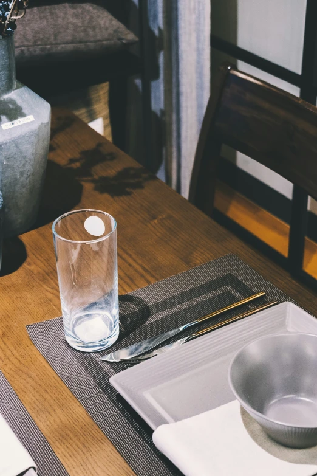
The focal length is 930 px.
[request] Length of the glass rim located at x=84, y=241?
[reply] 7.0 centimeters.
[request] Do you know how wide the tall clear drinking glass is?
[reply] 6.5 centimeters.
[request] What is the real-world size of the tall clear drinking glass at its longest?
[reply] 15.8 centimeters.
